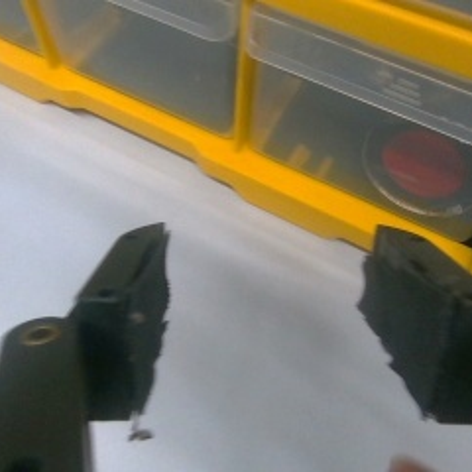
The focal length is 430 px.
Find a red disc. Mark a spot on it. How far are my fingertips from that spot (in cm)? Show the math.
Where the fingertips would meet: at (259, 260), depth ≈ 11.2 cm
Red disc: at (423, 162), depth ≈ 16.7 cm
Forward = object depth - fingertip depth = 16.7 - 11.2 = 5.5 cm
Right of the fingertips ≈ 6.9 cm
Down from the fingertips ≈ -3.5 cm
Straight-line distance = sqrt(forward^2 + right^2 + down^2) = sqrt(5.5^2 + 6.9^2 + (-3.5)^2) = 9.5 cm
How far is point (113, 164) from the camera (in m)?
0.246
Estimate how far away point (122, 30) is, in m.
0.194
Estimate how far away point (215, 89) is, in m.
0.195
